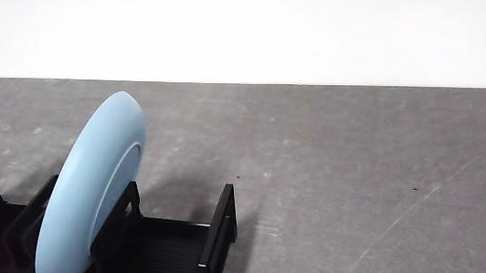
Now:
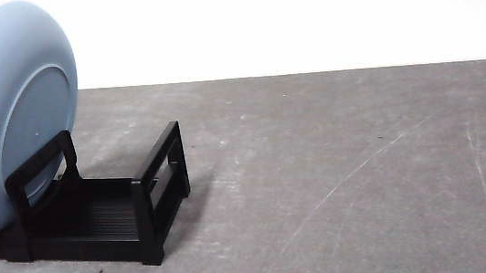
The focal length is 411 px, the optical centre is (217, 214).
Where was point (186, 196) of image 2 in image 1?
[234, 242]
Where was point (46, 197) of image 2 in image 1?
[115, 241]
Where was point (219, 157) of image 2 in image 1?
[263, 195]
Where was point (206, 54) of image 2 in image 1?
[252, 58]
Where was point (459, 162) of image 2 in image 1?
[484, 232]
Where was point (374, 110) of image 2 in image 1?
[412, 149]
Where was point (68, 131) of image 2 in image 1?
[134, 182]
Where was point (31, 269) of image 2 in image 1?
out of view
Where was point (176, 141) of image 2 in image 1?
[231, 202]
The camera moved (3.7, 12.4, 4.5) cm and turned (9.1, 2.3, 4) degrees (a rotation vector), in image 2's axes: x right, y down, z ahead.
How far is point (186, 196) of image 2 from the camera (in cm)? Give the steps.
Match in image 1: (234, 242)
Lens distortion: small
Without the rotation = (234, 242) rotated by (-9.1, -2.3, -4) degrees = (222, 308)
Disparity in y = 308 - 196 = 112 px
Pixels from centre = 308 - 214 = 94 px
Depth = (focal length * move down - pixels from centre * move ahead) / disparity = (411 * 12.4 - 94 * 4.5) / 112 = (5096.4 - 423) / 112 = 4673.4 / 112 = 41.7 cm
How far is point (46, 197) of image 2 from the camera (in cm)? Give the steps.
Match in image 1: (115, 241)
Lens distortion: small
Without the rotation = (115, 241) rotated by (-9.1, -2.3, -4) degrees = (99, 316)
Disparity in y = 316 - 197 = 119 px
Pixels from centre = 316 - 214 = 102 px
Depth = (focal length * move down - pixels from centre * move ahead) / disparity = (411 * 12.4 - 102 * 4.5) / 119 = (5096.4 - 459) / 119 = 4637.4 / 119 = 39.0 cm
